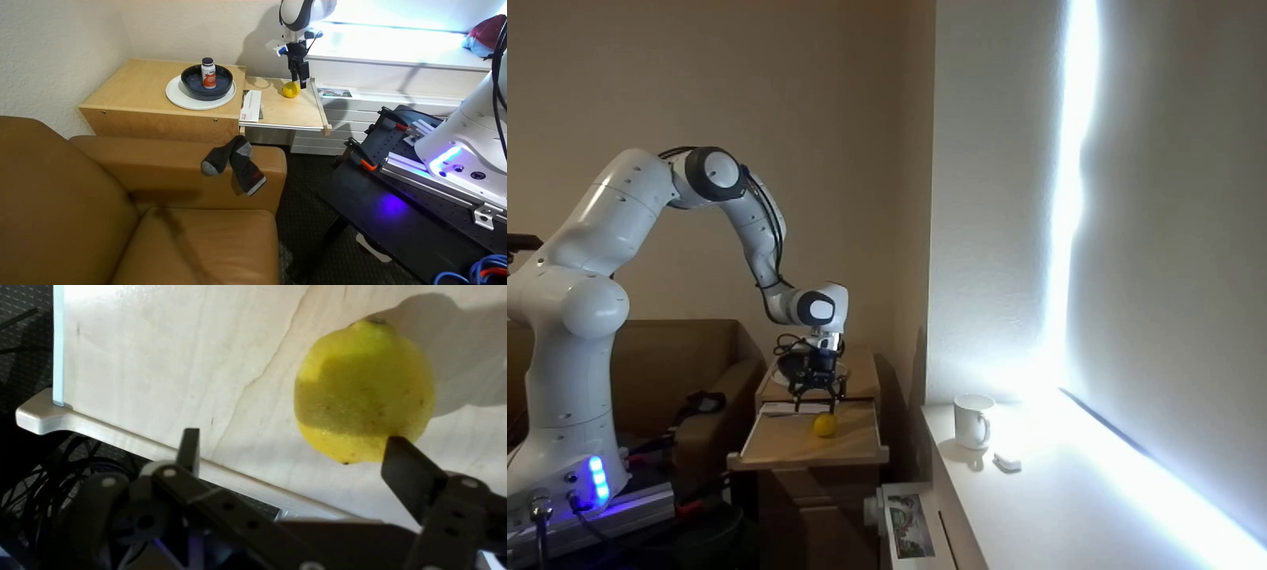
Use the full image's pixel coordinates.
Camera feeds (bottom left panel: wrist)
Ignore everything else; how wide is the lemon at (362, 389)?
a) 4.4 cm b) 6.9 cm c) 17.2 cm d) 10.9 cm

b) 6.9 cm

